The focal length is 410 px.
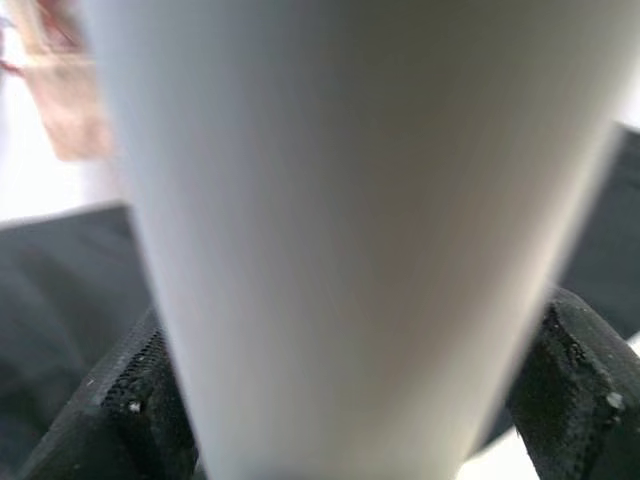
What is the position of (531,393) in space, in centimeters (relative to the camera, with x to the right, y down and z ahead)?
(3.8, 2.8, 7.1)

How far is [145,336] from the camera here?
0.220 ft

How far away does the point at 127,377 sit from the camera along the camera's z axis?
0.062 metres

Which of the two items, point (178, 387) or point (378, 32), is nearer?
point (378, 32)

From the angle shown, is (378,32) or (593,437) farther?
(593,437)

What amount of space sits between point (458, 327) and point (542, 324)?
2.7 cm

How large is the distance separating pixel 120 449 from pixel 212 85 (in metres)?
0.055

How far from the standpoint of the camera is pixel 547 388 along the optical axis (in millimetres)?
68

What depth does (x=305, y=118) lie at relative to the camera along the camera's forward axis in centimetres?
4.0

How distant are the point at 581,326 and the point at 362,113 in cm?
5.4

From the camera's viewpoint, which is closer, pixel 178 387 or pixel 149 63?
pixel 149 63

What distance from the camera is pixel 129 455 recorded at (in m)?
0.062

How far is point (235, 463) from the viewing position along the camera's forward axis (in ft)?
0.213

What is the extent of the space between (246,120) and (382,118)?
0.045 feet

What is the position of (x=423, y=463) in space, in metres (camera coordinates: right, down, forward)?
(0.017, 0.037, 0.064)

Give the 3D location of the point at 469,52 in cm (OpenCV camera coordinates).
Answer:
(1.3, -1.6, 3.6)

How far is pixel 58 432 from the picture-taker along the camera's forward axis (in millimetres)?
57

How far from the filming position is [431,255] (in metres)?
0.045

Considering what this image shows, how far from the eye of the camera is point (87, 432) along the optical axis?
57 millimetres

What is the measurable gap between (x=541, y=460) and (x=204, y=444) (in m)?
0.058

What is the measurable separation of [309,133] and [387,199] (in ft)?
0.035
